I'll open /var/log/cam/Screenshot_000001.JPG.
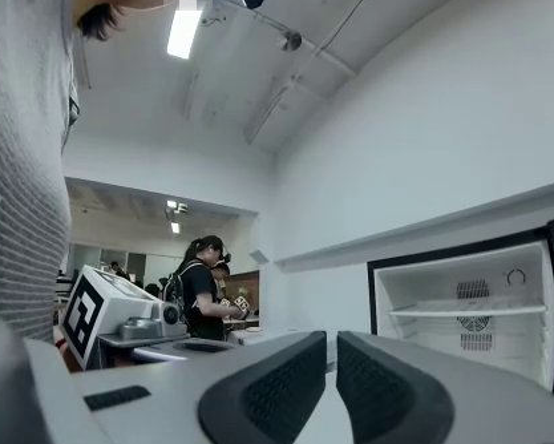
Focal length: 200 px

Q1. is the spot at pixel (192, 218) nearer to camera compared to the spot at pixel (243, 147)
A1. No

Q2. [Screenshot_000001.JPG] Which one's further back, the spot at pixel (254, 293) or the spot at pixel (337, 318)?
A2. The spot at pixel (254, 293)

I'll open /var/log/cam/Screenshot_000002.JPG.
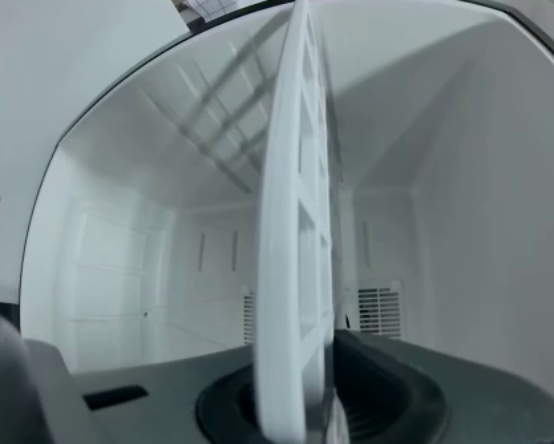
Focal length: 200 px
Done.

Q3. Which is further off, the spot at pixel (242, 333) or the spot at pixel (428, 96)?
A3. The spot at pixel (242, 333)

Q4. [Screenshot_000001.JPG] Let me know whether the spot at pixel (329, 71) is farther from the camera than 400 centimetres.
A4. No

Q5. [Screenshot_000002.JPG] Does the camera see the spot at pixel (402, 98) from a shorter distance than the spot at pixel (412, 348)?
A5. No

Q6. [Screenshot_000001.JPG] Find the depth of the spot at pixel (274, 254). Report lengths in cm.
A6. 291 centimetres

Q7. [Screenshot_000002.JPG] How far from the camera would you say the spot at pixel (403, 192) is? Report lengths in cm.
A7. 21 centimetres

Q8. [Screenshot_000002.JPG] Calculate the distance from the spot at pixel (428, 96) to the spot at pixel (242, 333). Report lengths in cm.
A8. 31 centimetres

